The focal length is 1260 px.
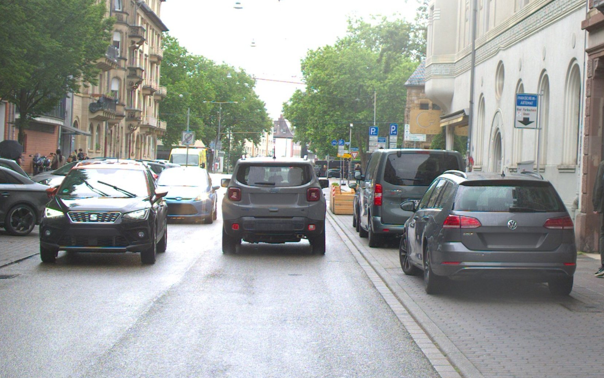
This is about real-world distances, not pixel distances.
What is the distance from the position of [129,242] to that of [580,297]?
7025mm

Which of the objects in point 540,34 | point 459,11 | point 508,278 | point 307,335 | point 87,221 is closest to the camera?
point 307,335

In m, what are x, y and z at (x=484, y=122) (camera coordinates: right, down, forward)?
(5.57, -2.01, 38.44)

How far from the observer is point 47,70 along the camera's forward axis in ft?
141

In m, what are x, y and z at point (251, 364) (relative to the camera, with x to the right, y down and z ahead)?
(-0.39, 1.34, 9.70)

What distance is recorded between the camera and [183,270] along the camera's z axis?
59.1ft

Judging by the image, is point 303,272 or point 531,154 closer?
point 303,272

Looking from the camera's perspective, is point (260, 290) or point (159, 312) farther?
point (260, 290)

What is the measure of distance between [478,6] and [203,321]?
30162 mm

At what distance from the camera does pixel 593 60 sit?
24.2 meters

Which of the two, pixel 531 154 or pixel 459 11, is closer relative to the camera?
pixel 531 154

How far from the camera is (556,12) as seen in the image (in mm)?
27835

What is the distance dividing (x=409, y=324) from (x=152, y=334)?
2.64 metres

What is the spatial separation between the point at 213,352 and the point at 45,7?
2621cm

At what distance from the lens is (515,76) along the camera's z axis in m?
32.9

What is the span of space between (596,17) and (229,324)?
14.3 meters

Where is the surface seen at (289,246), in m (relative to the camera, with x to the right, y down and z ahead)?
(-0.20, 0.94, 20.84)

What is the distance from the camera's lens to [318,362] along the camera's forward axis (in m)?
10.1

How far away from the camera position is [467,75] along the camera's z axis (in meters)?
42.7

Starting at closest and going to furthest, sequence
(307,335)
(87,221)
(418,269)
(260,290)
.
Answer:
1. (307,335)
2. (260,290)
3. (418,269)
4. (87,221)

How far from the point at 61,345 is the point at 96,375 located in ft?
4.97

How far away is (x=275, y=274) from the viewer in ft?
58.2

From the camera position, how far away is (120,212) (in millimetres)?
18762
